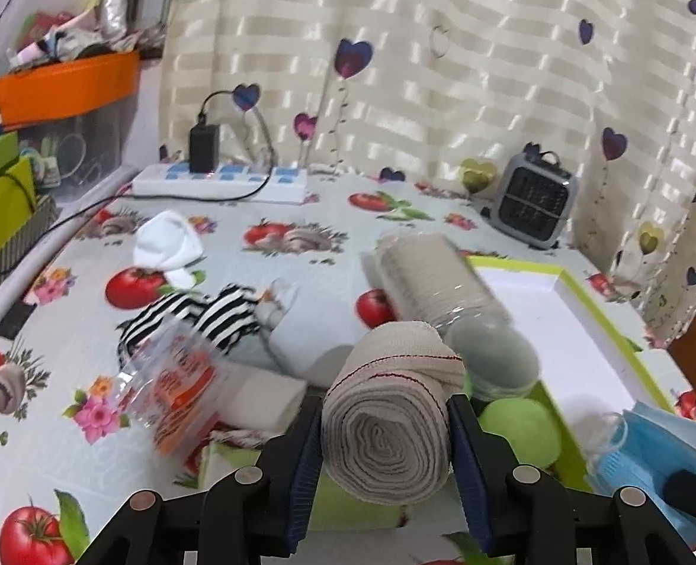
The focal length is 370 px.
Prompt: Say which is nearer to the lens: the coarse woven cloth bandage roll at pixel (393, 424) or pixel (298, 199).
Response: coarse woven cloth bandage roll at pixel (393, 424)

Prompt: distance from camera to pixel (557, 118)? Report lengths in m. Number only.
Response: 0.534

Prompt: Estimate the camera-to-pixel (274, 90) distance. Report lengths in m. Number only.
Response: 0.509

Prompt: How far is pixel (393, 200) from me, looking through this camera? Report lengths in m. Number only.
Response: 0.562

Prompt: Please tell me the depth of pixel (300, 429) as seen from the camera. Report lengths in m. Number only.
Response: 0.095

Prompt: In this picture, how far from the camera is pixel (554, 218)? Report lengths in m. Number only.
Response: 0.481

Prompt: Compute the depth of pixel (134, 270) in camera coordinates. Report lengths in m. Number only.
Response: 0.321

